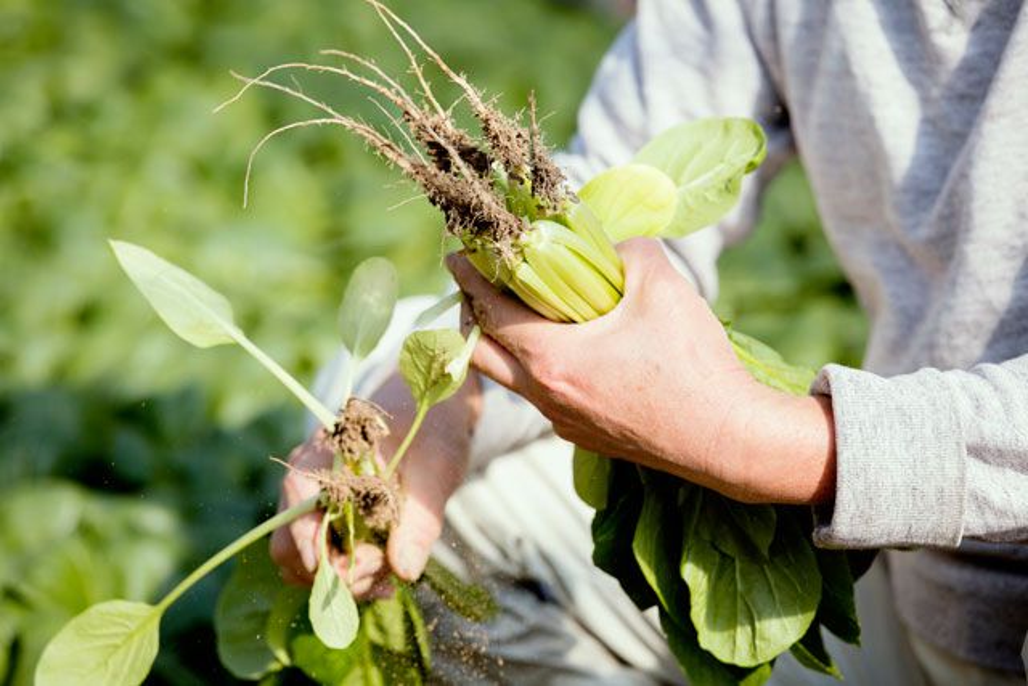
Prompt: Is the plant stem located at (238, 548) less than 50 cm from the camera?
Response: no

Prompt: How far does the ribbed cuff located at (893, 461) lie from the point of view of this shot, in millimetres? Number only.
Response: 975

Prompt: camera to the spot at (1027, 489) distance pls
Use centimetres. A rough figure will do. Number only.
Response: 98

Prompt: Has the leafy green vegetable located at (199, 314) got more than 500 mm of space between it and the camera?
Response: yes

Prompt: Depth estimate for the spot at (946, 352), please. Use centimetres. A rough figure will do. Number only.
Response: 111

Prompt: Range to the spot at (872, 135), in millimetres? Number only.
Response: 1140

